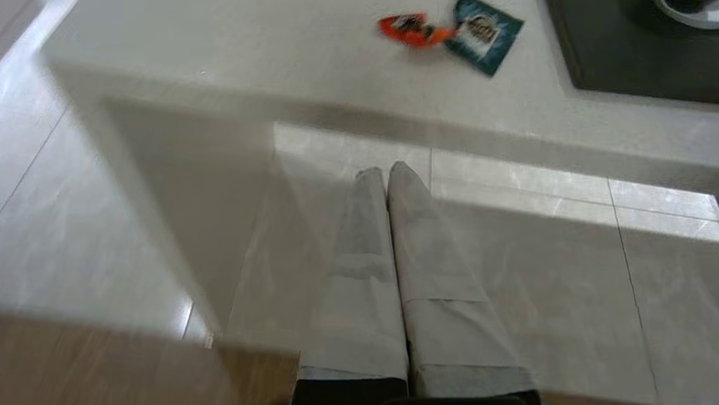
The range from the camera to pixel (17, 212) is 1.127 m.
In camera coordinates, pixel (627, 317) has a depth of 1.193 m.
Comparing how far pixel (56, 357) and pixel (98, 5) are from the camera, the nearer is pixel (98, 5).
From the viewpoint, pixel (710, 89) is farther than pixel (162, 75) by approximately 0.076 m.
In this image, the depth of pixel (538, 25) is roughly 0.488 m.
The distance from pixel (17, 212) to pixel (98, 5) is 0.970 m.
